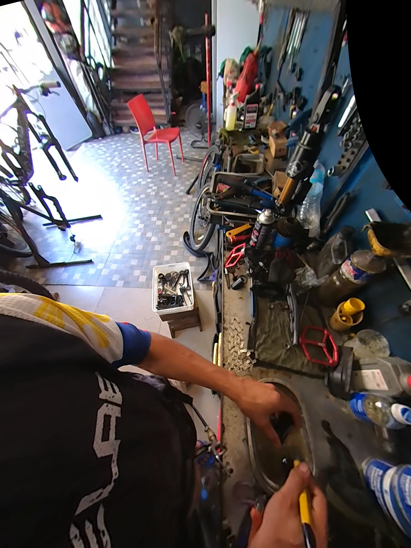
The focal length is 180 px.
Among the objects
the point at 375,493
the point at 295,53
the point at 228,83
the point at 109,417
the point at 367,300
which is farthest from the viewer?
the point at 228,83

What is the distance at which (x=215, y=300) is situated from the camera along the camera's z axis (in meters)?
0.922

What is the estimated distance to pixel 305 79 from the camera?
3.160 ft

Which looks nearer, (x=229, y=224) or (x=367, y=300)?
(x=367, y=300)

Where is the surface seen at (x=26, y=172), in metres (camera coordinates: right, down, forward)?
(-1.434, -0.815, 1.407)

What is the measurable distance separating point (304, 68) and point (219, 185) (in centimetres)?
83.8

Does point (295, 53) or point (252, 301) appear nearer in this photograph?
point (252, 301)

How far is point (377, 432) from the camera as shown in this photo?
0.441 meters

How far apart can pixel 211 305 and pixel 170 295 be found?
1.705 ft

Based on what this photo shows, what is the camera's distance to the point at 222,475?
407 millimetres

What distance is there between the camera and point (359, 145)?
56.0cm

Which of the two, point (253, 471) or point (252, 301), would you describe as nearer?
point (253, 471)

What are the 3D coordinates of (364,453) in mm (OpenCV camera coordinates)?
(389, 440, 431)

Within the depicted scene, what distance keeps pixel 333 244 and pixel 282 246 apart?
0.170 meters

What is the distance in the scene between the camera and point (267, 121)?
146.3cm

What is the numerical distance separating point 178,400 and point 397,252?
2.086ft

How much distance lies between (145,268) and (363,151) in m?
1.681

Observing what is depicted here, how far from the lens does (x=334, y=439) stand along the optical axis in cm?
44.1

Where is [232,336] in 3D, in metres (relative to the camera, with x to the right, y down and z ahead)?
(0.087, 0.204, 0.574)

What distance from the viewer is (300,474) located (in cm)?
30.7

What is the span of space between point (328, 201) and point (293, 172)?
0.384 m

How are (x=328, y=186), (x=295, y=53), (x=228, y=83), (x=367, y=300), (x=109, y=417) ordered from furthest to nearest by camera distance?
(x=228, y=83), (x=295, y=53), (x=328, y=186), (x=367, y=300), (x=109, y=417)

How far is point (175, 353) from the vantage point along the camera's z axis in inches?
15.03
